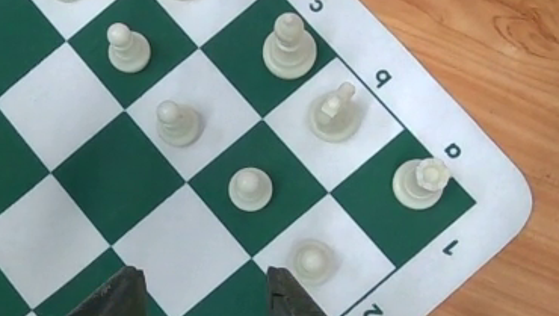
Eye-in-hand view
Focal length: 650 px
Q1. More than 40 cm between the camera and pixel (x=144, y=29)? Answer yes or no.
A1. no

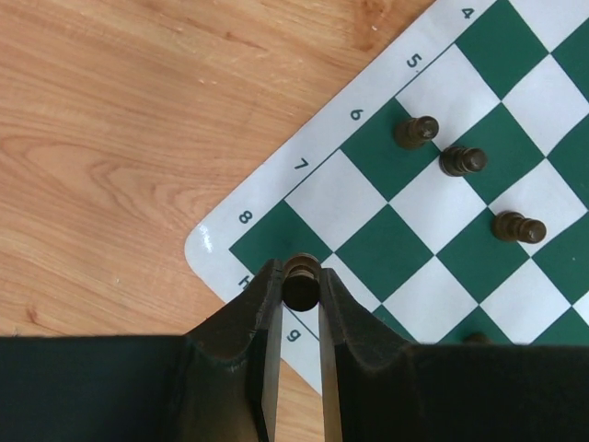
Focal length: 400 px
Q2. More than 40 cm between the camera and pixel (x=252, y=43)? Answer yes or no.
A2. no

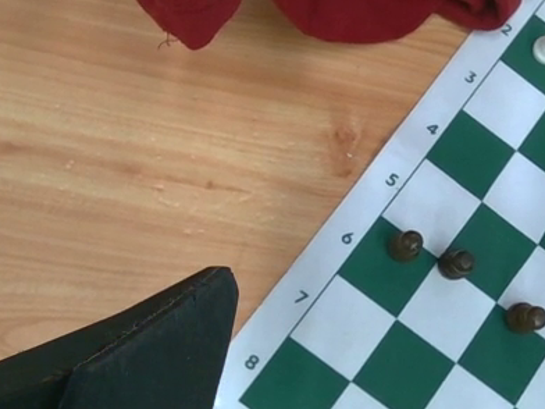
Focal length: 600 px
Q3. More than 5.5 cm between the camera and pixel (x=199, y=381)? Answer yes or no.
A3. yes

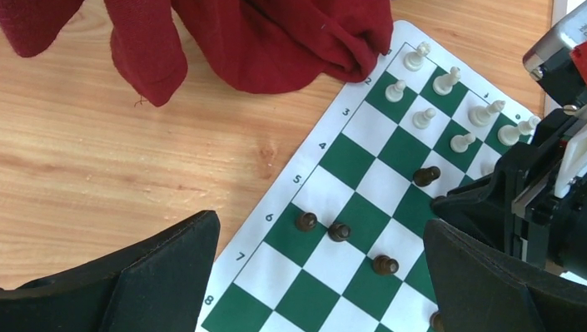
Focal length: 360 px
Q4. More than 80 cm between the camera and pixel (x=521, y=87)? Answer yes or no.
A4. no

